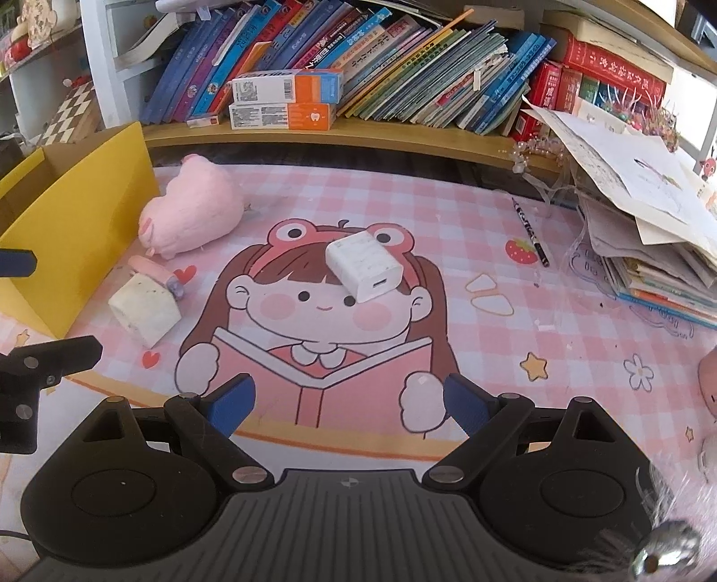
* **measured distance the block at (143, 308) to the charger at (365, 264):** 17.5 cm.
* **the block at (143, 308) range from camera:** 21.8 cm.
* **estimated depth of the charger at (365, 264):** 25.7 cm.
* **farther item, point (569, 209) vs point (591, 364):** Point (569, 209).
* **Euclidean point (448, 338)–point (591, 364):** 13.5 cm.
